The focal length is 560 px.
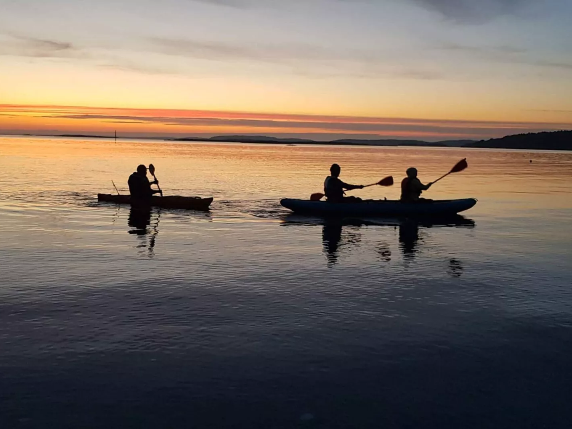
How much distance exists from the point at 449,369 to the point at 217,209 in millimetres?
16759

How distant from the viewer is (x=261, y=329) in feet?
25.9

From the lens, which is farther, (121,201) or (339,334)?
(121,201)

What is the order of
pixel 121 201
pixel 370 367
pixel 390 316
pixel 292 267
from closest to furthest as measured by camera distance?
pixel 370 367 < pixel 390 316 < pixel 292 267 < pixel 121 201

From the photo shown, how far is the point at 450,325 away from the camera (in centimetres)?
831

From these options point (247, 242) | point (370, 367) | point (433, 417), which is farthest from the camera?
point (247, 242)

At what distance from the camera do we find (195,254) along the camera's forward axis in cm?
1318

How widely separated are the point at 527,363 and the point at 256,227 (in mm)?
11853

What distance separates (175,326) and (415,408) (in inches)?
142

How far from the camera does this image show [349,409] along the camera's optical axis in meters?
5.72

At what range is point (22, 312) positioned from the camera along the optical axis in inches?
327

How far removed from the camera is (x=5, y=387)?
5.92m

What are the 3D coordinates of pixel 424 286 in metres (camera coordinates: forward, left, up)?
(10.58, -2.61, -1.37)

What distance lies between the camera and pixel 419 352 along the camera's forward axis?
7.24 metres

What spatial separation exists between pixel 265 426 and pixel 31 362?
3044 mm

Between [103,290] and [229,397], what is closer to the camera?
[229,397]

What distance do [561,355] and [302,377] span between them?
11.6ft

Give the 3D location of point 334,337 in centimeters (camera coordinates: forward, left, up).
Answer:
(767, -67, -168)

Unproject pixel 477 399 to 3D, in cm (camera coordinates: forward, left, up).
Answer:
(599, -205, -198)

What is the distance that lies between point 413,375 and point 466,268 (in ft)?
20.7

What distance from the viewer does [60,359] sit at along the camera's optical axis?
21.8ft

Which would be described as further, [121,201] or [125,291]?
[121,201]

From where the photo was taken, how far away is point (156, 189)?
32.6m
